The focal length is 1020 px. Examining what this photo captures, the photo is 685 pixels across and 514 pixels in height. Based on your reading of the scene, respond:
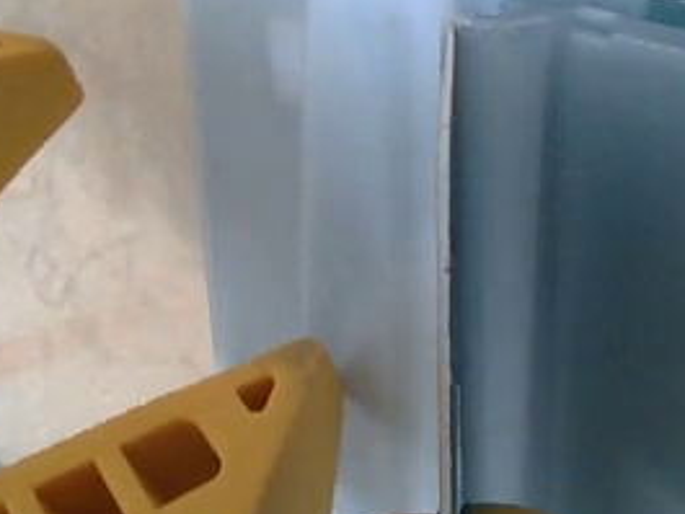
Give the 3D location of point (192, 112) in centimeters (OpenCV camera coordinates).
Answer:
(-2.9, -2.8, 20.0)

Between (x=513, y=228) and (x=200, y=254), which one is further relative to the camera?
(x=200, y=254)

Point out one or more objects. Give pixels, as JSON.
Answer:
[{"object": "thin leaf", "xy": [451, 329]}]

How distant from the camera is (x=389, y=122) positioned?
13.5 cm

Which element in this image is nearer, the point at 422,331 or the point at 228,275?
the point at 422,331

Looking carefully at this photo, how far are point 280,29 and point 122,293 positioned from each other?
128 mm

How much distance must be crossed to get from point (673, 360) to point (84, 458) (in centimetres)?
7.0

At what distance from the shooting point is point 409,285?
14.0 centimetres

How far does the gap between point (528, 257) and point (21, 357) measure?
1.020ft

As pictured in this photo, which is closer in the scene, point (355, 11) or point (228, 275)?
point (355, 11)

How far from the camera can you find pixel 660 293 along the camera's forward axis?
0.10 m

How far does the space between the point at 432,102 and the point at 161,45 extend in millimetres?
94

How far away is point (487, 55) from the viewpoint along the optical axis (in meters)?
0.11

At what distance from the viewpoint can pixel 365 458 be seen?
16.1cm

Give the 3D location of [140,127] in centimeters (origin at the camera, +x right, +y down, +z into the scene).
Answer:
(-4.3, -2.8, 22.6)

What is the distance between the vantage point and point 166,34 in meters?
0.20

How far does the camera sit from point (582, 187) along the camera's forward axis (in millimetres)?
110

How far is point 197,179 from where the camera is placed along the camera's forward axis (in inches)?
8.12
